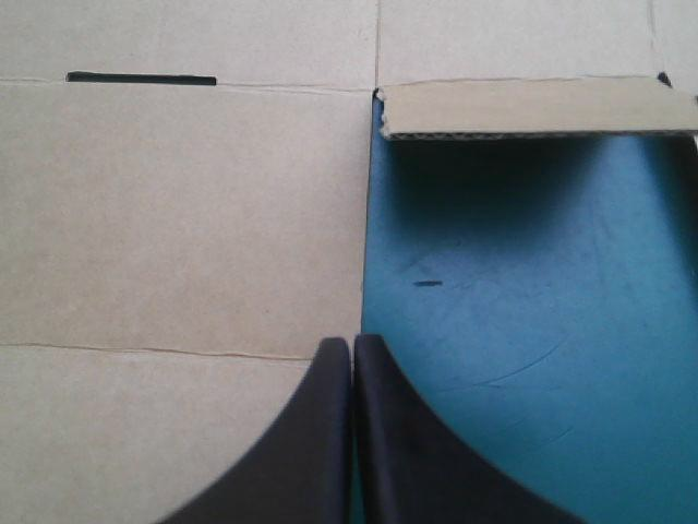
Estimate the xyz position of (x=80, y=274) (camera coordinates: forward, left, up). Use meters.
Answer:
(0.191, 0.093, -0.014)

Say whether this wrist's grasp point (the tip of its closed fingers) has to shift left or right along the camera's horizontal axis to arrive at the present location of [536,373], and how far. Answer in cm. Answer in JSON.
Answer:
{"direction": "right", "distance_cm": 6.2}

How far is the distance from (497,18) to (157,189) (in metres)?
0.142

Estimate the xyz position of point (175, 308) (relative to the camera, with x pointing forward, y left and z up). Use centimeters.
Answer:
(18.8, 5.9, -2.6)

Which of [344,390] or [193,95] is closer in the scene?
[344,390]

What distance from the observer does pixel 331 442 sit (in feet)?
0.252

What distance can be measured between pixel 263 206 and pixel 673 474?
16.0cm

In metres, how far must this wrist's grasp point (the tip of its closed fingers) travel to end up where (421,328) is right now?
0.067

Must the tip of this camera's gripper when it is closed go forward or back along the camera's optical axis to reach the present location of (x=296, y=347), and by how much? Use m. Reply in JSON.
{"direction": "forward", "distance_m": 0.064}

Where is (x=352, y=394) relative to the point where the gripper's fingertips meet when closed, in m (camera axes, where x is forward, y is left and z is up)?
(-0.021, 0.000, 0.002)

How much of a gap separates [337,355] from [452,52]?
0.140m

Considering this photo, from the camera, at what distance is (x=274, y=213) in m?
0.194

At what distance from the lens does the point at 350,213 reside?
0.633ft

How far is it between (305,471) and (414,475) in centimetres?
1.4

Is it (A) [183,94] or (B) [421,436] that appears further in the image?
(A) [183,94]

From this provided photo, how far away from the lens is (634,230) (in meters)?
0.187

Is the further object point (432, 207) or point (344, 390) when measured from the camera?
point (432, 207)

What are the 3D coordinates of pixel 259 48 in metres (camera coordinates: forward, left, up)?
(0.205, 0.032, 0.071)

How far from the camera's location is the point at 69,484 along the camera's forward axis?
178mm

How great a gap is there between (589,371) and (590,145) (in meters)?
0.079

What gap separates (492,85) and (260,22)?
0.090 metres

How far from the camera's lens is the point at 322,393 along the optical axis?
0.297 feet

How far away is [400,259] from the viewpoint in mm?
187

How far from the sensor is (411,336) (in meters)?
0.182

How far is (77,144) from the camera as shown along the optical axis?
0.200 meters
